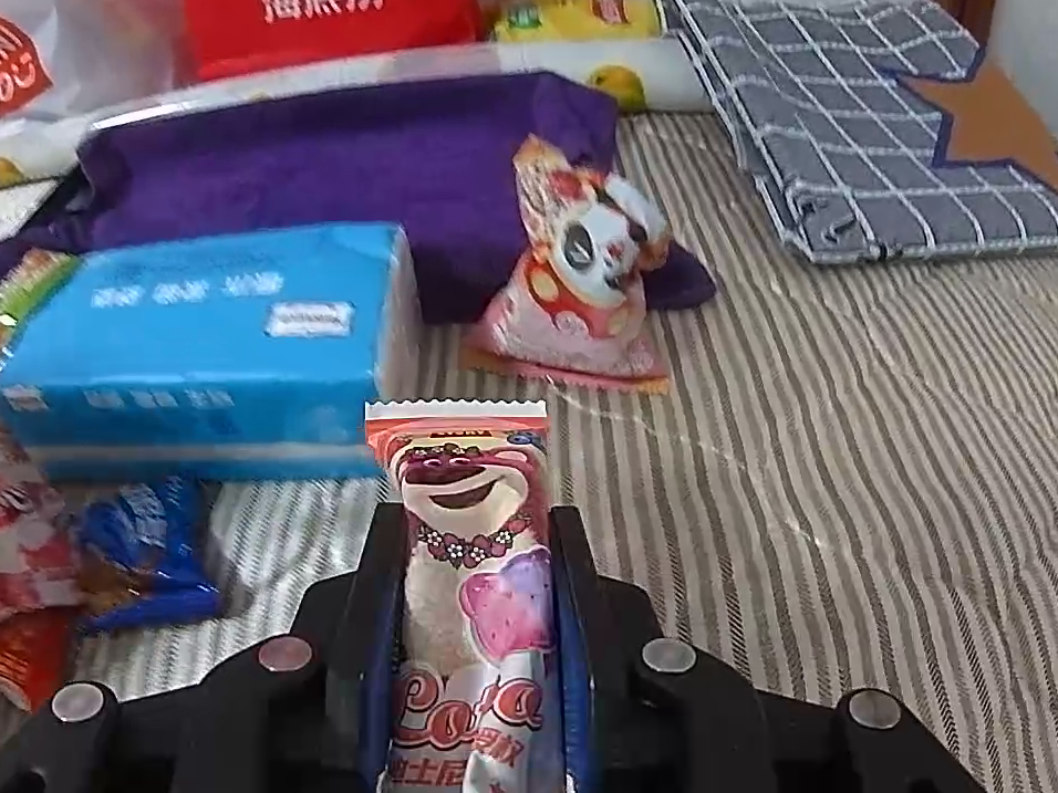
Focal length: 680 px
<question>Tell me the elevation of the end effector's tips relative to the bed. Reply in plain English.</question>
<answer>To bring its tips level with the bed, the hand must descend 7.3 centimeters.</answer>
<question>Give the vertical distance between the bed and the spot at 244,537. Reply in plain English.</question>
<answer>Relative to the bed, the height of the spot at 244,537 is 0.0 centimeters.</answer>
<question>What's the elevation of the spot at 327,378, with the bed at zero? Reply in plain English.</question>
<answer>The spot at 327,378 is 5.3 centimeters above the bed.</answer>
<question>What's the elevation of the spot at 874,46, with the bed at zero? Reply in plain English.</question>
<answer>The spot at 874,46 is 5.4 centimeters above the bed.</answer>
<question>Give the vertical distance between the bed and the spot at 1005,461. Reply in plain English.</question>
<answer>Measured up from the bed, the spot at 1005,461 is at 0.0 centimeters.</answer>
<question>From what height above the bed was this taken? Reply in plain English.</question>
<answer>The lens's height over the bed is 18.7 centimeters.</answer>
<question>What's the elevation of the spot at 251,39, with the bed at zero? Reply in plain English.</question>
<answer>Measured up from the bed, the spot at 251,39 is at 6.4 centimeters.</answer>
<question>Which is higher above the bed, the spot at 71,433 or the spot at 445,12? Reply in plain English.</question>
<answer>Of the spot at 71,433 and the spot at 445,12, the spot at 445,12 is higher.</answer>
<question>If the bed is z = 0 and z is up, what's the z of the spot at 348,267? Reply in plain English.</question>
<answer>The spot at 348,267 is 5.7 centimeters above the bed.</answer>
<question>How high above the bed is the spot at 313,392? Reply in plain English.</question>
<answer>Measured up from the bed, the spot at 313,392 is at 4.9 centimeters.</answer>
